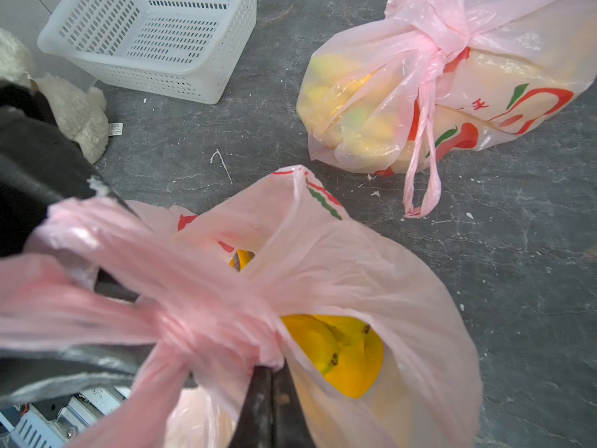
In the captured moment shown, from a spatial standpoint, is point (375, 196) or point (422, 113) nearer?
point (422, 113)

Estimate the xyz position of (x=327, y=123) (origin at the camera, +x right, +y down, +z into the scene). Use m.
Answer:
(0.032, -0.111, 0.301)

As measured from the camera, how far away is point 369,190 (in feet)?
1.16

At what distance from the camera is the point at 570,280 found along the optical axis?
300mm

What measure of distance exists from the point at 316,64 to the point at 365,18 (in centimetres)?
24.3

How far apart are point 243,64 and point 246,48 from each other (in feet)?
0.12

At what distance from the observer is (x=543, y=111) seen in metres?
0.26

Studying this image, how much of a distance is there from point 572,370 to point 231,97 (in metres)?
0.54

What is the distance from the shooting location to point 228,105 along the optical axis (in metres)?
0.42

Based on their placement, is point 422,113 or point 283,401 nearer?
point 283,401

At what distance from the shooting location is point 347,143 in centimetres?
28.6

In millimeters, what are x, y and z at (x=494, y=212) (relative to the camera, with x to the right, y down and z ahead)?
(236, -13, 328)

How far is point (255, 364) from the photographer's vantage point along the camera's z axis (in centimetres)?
7.9

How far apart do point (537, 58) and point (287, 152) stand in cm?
26.7

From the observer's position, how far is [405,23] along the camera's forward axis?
8.89 inches

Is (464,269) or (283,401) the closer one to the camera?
(283,401)

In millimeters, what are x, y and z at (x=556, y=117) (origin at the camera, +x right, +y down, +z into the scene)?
(329, -127, 355)

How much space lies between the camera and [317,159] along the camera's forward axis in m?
0.35

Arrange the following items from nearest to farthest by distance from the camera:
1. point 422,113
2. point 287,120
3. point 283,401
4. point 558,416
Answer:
1. point 283,401
2. point 422,113
3. point 558,416
4. point 287,120

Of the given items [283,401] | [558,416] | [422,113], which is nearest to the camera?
[283,401]

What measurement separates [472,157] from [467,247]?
4.53 inches

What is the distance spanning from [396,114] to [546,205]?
0.22 metres

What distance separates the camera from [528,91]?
0.24 metres
